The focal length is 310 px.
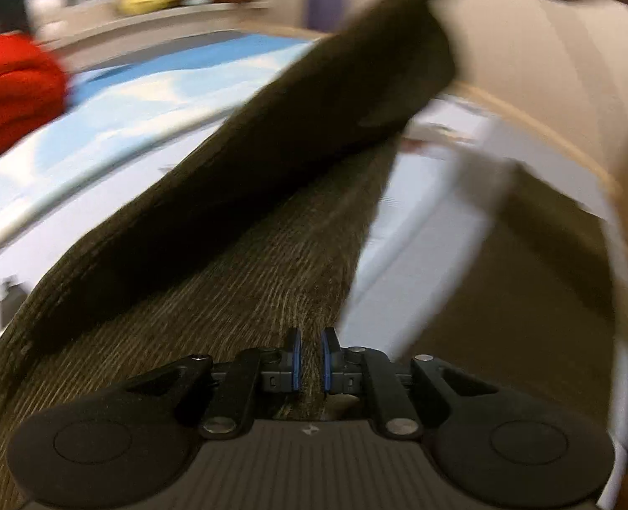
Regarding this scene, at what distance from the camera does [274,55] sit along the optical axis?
715 millimetres

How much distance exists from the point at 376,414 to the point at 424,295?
0.184m

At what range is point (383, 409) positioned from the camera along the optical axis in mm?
66

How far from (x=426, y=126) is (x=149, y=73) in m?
0.622

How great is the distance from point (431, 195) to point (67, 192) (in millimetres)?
428

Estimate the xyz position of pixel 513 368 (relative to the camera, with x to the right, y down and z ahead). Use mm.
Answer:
(154, 87, 192)

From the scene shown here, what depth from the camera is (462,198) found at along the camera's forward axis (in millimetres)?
339

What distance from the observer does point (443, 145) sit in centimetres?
43.4

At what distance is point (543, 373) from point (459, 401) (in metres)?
0.205

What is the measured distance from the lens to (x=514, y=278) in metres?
0.257

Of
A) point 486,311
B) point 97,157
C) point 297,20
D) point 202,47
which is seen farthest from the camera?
point 297,20

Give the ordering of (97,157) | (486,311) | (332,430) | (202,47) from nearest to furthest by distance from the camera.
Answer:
(332,430), (486,311), (97,157), (202,47)

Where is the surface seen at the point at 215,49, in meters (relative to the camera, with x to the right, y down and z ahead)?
(-0.298, -0.625, 0.757)

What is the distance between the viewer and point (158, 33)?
0.808 m

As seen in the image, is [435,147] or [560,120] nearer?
[435,147]

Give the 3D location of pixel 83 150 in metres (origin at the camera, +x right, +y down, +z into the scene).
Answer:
(-0.325, -0.150, 0.332)

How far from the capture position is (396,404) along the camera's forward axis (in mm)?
68

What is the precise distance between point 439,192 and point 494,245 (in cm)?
9.3

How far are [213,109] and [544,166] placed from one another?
616 mm

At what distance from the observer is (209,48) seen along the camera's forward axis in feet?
2.505

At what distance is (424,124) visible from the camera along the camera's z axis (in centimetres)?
47.9

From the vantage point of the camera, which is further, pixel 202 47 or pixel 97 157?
pixel 202 47

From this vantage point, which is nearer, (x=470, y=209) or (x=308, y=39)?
(x=470, y=209)
